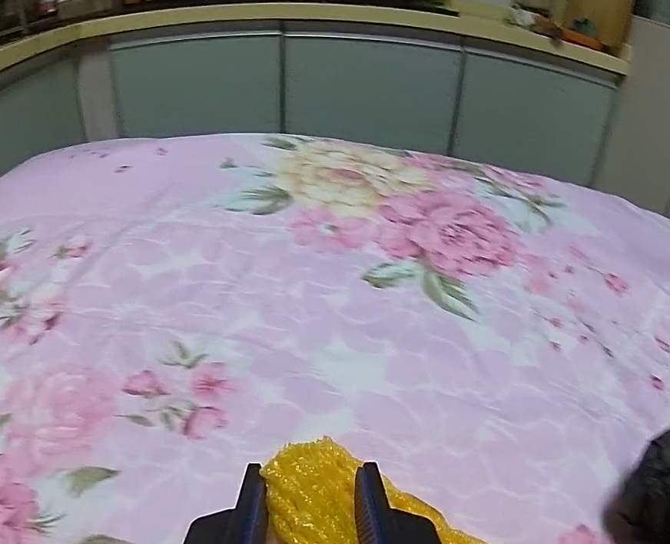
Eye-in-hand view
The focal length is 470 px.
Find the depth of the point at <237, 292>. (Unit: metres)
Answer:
Estimated at 0.205 metres.
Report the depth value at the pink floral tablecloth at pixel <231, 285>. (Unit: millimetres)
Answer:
The camera is 208 millimetres from the pink floral tablecloth at pixel <231, 285>.
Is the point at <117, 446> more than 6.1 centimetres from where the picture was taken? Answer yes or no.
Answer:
yes
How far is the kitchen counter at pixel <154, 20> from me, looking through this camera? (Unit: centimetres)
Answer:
82.1 centimetres or so.
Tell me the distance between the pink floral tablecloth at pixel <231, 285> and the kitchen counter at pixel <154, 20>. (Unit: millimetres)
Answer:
It comes to 870 millimetres.
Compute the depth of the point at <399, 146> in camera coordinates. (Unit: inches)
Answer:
Roughly 39.6 inches from the viewpoint.
